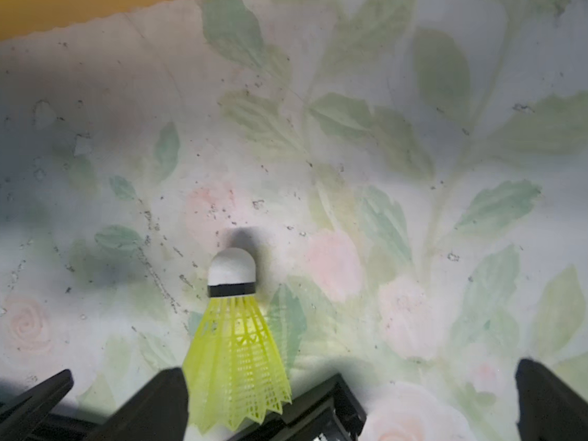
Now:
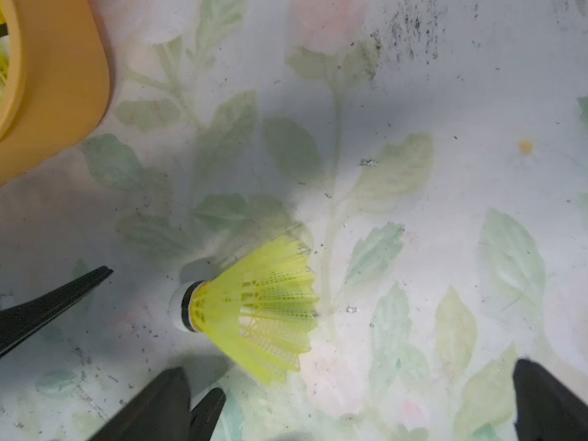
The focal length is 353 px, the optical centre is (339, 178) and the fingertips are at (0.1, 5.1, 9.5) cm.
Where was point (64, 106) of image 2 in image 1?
out of view
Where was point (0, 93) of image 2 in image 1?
out of view
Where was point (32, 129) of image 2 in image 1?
out of view
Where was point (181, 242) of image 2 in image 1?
[286, 135]
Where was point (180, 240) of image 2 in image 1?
[286, 132]
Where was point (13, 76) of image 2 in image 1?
out of view
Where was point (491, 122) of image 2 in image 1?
out of view
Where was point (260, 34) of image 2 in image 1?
out of view
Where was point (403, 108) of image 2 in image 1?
[583, 59]
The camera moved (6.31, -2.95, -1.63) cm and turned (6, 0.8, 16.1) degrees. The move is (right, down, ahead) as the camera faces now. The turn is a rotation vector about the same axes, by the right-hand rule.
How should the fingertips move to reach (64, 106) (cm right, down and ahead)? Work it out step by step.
Match in image 1: out of view, so can't triangulate
Estimated depth ≈ 19.2 cm
Right of the camera ≈ -15.0 cm
Down from the camera ≈ -3.7 cm
Offset = (right, down, depth) - fingertips = (-15.0, -3.7, 19.2) - (0.1, 5.1, 9.5) = (-15.1, -8.8, 9.7) cm
Between the fingers? no
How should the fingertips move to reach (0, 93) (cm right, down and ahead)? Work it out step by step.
Match in image 1: out of view, so can't triangulate
Estimated depth ≈ 19.9 cm
Right of the camera ≈ -19.2 cm
Down from the camera ≈ -4.5 cm
Offset = (right, down, depth) - fingertips = (-19.2, -4.5, 19.9) - (0.1, 5.1, 9.5) = (-19.3, -9.6, 10.4) cm
Between the fingers? no
